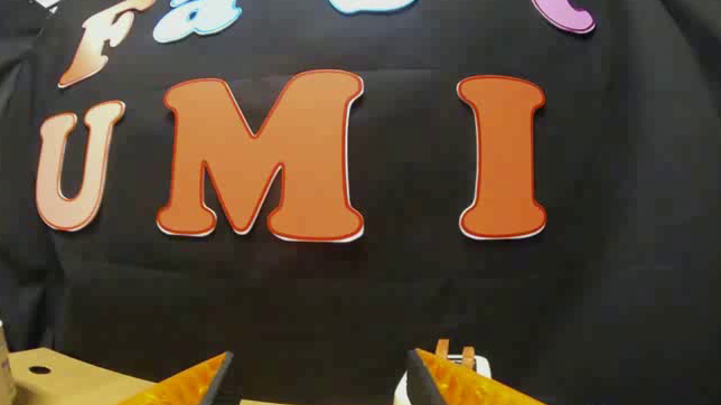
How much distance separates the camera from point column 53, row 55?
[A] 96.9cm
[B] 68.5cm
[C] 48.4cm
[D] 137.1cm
[B]

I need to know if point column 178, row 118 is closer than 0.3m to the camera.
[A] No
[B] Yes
[A]

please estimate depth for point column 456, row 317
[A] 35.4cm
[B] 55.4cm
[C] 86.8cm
[B]

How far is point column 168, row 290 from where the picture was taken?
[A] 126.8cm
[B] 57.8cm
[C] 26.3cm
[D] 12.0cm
[B]

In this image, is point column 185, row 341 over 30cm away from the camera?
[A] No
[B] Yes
[B]

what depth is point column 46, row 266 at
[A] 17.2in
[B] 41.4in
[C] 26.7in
[C]

